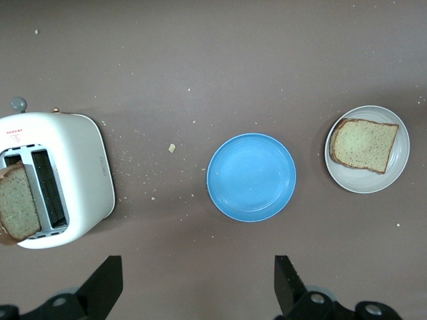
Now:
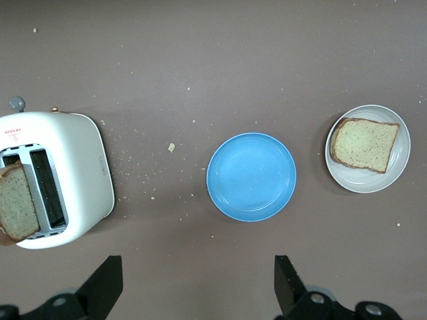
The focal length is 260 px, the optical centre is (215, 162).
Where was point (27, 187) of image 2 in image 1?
[29, 187]
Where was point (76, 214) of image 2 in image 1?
[77, 214]
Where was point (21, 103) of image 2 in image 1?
[22, 104]
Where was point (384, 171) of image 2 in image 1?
[384, 172]
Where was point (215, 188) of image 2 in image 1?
[216, 188]
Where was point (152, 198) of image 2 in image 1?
[152, 198]
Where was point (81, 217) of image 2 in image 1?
[81, 217]
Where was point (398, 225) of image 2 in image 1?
[398, 225]
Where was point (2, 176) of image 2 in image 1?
[4, 176]
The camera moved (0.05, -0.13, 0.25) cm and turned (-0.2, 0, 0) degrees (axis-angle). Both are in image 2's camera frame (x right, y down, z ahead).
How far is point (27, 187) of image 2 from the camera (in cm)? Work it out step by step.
Same point in image 1: (29, 187)
Lens distortion: small
Corrected for the turn = (29, 187) rotated by (0.2, 0, 0) degrees = (29, 186)
Parallax in x = 29 - 27 = 2 px, too small to triangulate
Estimated depth ~ 41.0 cm
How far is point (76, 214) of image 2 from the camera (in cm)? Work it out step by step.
Same point in image 1: (77, 214)
Lens distortion: small
Corrected for the turn = (77, 214) rotated by (0.2, 0, 0) degrees = (77, 213)
Parallax in x = 77 - 76 = 1 px, too small to triangulate
Estimated depth ~ 41.9 cm
